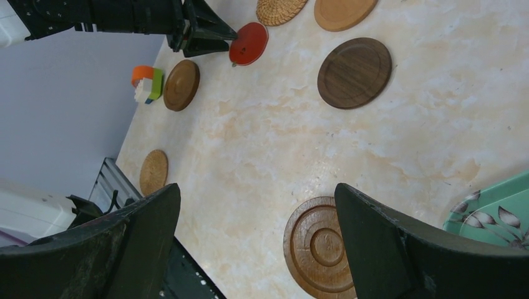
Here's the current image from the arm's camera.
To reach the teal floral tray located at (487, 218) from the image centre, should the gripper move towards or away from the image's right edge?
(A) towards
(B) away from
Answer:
(A) towards
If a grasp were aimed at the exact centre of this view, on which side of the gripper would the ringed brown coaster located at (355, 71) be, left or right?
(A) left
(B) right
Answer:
(B) right
